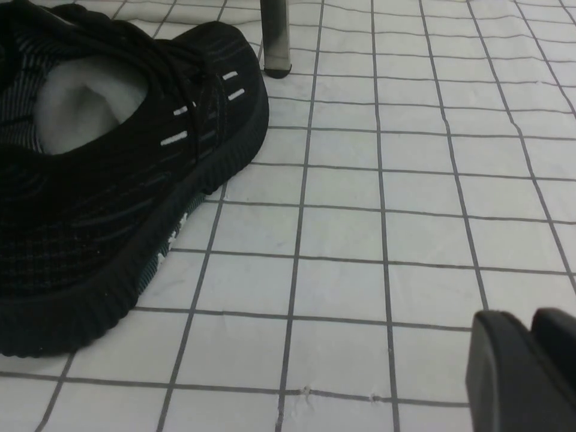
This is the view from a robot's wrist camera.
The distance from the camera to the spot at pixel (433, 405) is 0.235 m.
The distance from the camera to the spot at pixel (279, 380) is 0.244 m.
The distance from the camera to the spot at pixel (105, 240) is 0.238 m.
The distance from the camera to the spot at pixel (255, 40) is 0.482 m.
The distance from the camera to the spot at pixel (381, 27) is 0.500 m.
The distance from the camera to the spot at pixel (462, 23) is 0.505 m.
